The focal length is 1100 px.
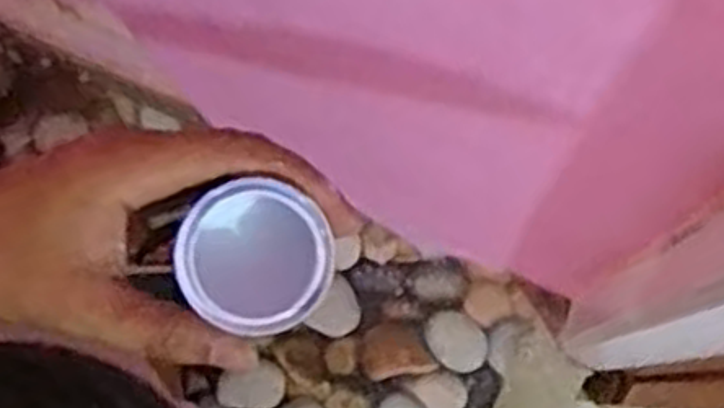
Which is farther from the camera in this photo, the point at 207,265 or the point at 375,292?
the point at 375,292

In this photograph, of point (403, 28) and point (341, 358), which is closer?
point (403, 28)

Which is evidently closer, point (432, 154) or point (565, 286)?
point (432, 154)

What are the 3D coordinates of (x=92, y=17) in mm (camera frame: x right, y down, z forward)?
(-279, -194, 1156)

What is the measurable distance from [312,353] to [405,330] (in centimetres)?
12.3

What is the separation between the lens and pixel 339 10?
615mm

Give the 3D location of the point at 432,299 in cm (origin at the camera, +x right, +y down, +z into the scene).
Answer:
(9.3, 12.4, 143.1)

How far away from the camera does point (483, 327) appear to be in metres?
1.41

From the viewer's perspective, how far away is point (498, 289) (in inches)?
56.64

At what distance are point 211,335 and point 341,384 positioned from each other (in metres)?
1.02

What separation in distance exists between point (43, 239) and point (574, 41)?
25.3 centimetres

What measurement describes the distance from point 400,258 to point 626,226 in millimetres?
606

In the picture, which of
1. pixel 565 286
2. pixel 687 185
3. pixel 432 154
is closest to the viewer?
pixel 687 185

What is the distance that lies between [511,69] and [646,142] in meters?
0.10

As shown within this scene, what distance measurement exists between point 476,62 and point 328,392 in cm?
87.4

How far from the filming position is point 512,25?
0.52 meters

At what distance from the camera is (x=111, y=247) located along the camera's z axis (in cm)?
40.6

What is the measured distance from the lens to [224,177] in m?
0.41

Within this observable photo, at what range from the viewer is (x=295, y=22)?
0.68 metres

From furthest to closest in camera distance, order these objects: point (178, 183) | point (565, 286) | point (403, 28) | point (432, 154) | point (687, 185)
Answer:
point (565, 286) > point (432, 154) > point (687, 185) > point (403, 28) > point (178, 183)

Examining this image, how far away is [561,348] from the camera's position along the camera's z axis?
138.1 centimetres

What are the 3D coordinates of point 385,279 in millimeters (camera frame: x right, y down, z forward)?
(31, 99, 1444)

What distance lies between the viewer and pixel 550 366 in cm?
138.1
